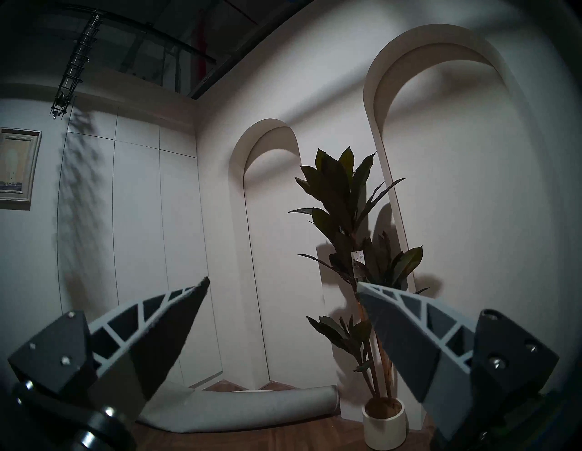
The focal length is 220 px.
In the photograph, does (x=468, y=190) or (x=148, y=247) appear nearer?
(x=468, y=190)

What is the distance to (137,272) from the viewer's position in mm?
1628

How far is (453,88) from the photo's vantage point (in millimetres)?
1061

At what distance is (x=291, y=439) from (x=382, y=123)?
2.003 m

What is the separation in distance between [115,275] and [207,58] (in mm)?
1979

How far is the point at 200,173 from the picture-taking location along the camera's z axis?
7.565ft

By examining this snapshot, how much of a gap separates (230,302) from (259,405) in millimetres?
882

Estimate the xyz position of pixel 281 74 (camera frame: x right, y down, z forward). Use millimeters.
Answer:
(-33, -1183, 1648)

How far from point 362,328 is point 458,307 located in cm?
64.0

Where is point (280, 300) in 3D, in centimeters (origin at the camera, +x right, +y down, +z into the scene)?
(-4.2, 62.8, 179.8)

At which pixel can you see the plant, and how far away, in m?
[356,227], 1.089 m

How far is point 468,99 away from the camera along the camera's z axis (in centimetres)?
101.1

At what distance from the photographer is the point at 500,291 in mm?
913

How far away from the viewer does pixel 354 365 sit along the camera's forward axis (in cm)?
123.3

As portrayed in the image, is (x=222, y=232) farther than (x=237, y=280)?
Yes

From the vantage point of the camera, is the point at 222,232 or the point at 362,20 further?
the point at 222,232

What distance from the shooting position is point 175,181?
207.7 cm

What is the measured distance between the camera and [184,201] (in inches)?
82.51
